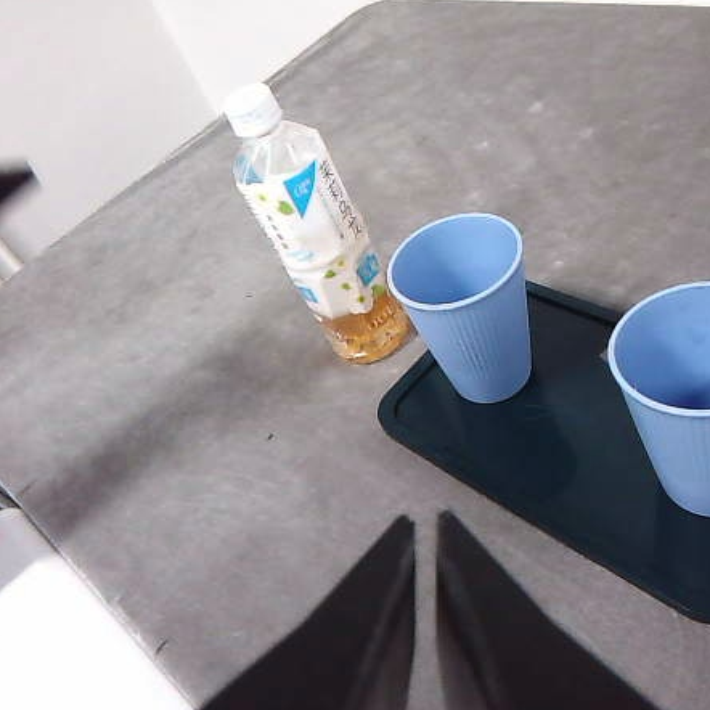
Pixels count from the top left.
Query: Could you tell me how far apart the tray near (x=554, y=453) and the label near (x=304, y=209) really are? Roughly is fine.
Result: Roughly 8 inches.
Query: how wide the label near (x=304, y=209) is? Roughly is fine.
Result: Roughly 2 inches.
